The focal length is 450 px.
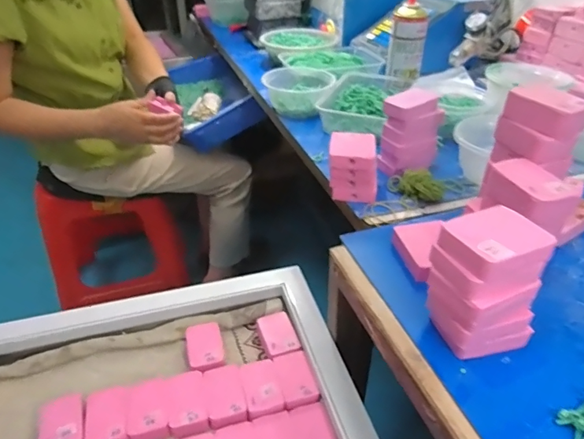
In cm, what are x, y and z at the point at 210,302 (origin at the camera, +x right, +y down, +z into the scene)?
(-12.3, 12.7, 67.2)

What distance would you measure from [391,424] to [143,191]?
0.826 m

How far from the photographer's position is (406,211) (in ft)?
1.920

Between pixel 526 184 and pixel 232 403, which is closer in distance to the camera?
pixel 526 184

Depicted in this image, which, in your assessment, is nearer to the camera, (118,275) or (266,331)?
(266,331)

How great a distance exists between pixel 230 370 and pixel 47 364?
0.257 m

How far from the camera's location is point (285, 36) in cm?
107.9

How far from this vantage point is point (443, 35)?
0.981 m

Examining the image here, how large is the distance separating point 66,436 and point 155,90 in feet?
2.080

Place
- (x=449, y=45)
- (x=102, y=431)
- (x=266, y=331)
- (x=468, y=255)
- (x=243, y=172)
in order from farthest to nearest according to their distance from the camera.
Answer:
1. (x=243, y=172)
2. (x=449, y=45)
3. (x=266, y=331)
4. (x=102, y=431)
5. (x=468, y=255)

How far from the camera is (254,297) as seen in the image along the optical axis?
68.3 cm

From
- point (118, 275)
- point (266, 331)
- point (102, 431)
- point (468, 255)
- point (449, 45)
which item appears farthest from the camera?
point (118, 275)

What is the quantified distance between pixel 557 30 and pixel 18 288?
209.0cm

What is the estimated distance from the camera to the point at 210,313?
26.37 inches

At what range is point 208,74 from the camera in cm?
144.0

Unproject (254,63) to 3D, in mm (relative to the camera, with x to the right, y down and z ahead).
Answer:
(-95, -394, 1151)

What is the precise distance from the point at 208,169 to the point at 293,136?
1.458 feet

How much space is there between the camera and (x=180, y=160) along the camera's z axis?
1.153 m

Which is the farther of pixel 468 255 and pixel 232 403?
pixel 232 403

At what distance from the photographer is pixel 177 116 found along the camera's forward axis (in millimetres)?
874

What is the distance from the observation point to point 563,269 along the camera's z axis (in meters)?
0.478

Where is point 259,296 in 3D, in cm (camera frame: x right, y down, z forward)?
(-4.9, 12.0, 68.6)

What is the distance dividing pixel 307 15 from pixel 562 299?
1083 mm
